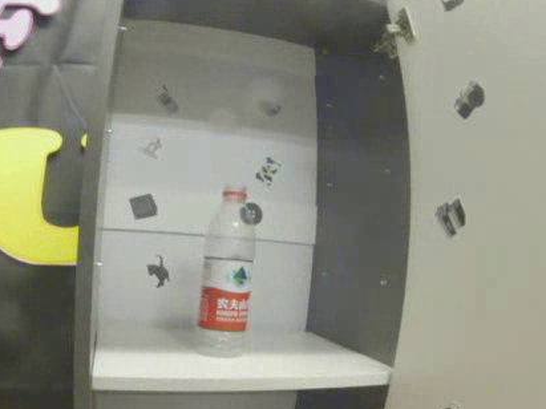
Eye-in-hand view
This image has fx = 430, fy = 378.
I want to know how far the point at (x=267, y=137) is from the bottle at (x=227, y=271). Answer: 13.7 in
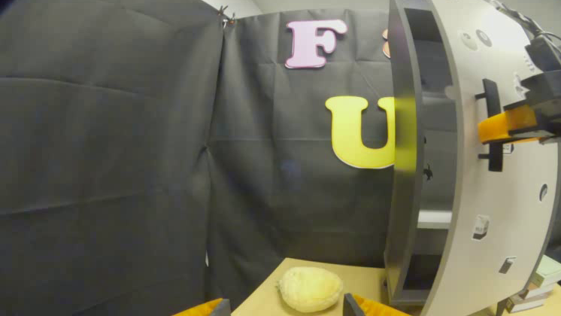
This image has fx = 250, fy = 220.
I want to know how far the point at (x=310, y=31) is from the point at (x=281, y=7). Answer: 52.7 in
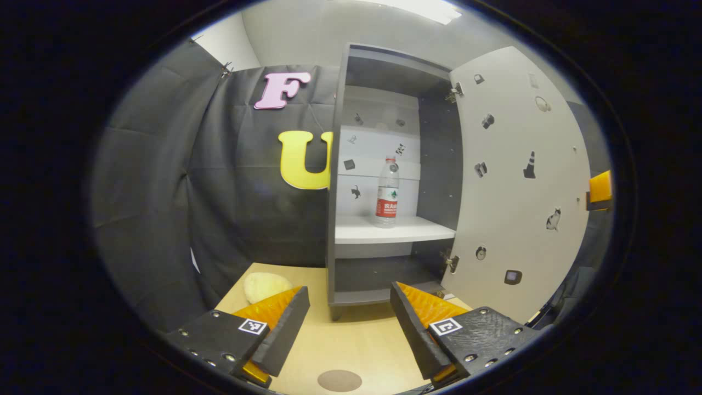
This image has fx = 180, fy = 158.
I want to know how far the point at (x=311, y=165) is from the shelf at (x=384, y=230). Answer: 19.2 in
